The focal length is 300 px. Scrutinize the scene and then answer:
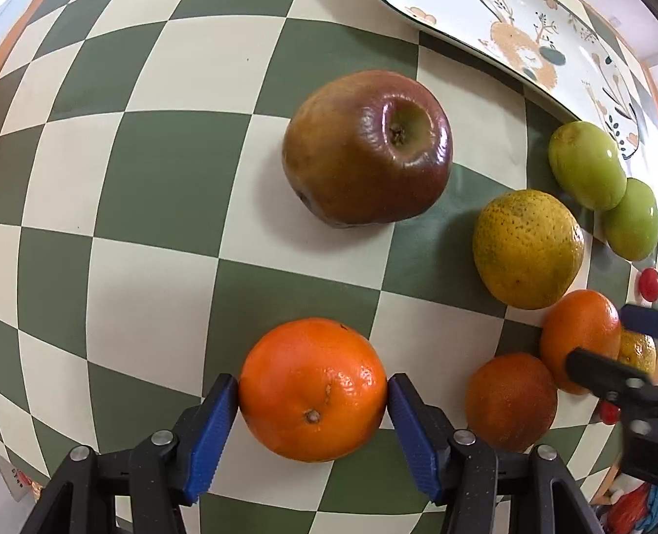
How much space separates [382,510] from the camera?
14.7 centimetres

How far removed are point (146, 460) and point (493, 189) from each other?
0.19 meters

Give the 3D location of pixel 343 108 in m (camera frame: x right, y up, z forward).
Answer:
(0.005, 0.048, 0.081)

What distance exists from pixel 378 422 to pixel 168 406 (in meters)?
0.11

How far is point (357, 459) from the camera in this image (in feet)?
0.47

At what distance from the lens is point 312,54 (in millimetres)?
133

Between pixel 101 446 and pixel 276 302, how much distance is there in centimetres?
16.2

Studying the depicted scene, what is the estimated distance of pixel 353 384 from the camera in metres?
0.10

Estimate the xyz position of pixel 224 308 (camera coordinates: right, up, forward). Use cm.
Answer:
(-4.9, -1.9, 13.4)

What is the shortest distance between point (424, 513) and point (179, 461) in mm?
188

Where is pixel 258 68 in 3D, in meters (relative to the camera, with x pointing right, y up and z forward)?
(-0.035, 0.107, 0.131)

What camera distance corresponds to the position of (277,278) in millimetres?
136

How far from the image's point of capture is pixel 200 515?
0.14 m

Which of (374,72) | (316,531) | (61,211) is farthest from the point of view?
(316,531)

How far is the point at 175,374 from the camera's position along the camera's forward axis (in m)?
0.13

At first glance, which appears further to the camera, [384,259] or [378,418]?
[384,259]

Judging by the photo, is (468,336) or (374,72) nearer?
(374,72)

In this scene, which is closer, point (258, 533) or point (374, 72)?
point (374, 72)

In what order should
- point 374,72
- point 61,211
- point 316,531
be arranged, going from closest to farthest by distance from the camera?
point 374,72 → point 61,211 → point 316,531

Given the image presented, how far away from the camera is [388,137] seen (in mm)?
83

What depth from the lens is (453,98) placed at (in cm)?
14.0

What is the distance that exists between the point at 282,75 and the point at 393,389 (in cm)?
15.6
